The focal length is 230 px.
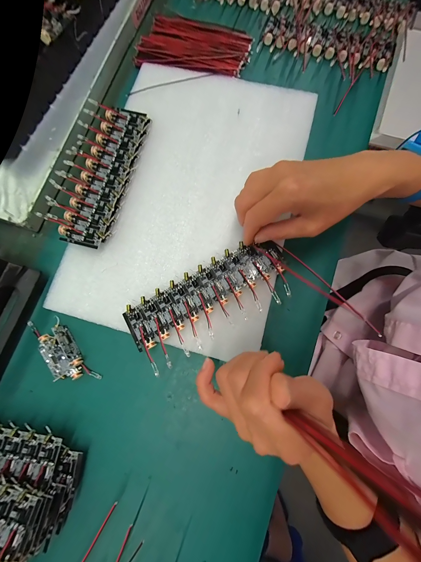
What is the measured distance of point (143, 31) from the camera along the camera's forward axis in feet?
1.035

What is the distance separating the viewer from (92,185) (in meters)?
0.247

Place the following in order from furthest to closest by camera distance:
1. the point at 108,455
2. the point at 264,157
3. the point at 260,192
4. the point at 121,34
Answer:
the point at 121,34
the point at 264,157
the point at 108,455
the point at 260,192

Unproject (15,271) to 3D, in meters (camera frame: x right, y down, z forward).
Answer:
(-0.196, -0.010, 0.232)

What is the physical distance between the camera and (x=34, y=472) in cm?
19.2

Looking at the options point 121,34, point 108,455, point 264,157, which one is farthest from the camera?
point 121,34

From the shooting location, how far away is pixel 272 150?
0.845 feet

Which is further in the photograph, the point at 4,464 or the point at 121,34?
the point at 121,34

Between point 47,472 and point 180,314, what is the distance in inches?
6.60

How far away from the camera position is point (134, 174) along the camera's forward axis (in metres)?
0.256

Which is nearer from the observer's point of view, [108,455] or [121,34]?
[108,455]

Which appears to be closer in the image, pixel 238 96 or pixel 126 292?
pixel 126 292

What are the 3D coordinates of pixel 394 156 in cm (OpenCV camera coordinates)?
(15.4, -10.4, 19.4)

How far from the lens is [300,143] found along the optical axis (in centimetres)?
25.6

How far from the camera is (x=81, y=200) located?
0.242m

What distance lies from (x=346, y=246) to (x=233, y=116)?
0.325 metres

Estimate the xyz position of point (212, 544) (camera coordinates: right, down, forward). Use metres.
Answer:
(0.001, 0.226, 0.199)

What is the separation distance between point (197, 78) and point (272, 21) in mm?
136

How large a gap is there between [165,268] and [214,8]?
14.43 inches

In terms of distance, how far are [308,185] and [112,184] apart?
0.642ft

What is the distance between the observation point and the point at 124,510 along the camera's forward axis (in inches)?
8.03

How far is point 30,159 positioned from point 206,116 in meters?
0.206

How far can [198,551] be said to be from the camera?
0.642ft
